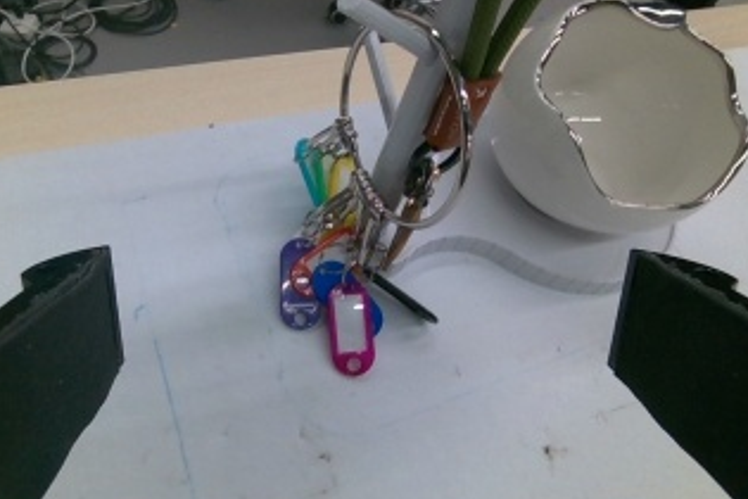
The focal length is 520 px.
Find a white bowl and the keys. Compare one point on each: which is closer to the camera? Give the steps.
White bowl: at (628, 110), depth ≈ 32.8 cm
Keys: at (340, 295), depth ≈ 26.6 cm
Depths: 26.6 < 32.8
Answer: keys
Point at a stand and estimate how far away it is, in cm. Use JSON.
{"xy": [409, 110], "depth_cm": 21.7}
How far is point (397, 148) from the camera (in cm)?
23.2
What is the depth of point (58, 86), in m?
0.356
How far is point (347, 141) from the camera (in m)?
0.252
